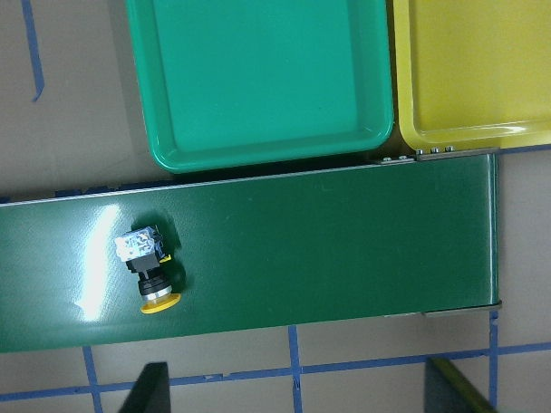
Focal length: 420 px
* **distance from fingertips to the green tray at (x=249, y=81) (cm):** 35.1
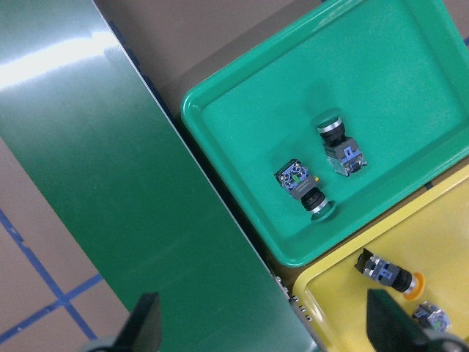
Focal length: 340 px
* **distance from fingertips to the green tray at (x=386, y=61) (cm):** 39.4
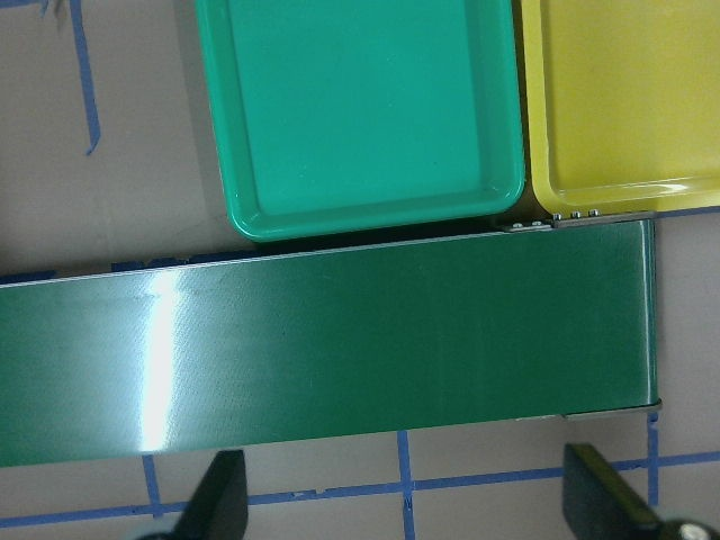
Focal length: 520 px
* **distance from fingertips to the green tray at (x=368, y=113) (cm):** 35.1
